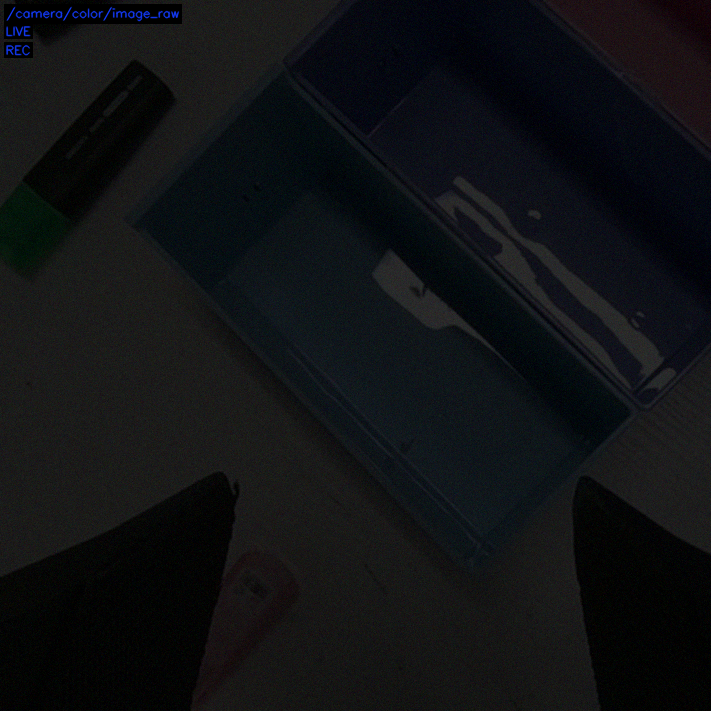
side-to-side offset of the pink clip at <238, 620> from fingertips Left: 0.072 m
